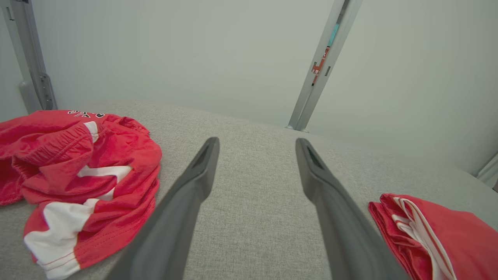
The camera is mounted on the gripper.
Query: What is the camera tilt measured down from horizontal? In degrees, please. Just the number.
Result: 31
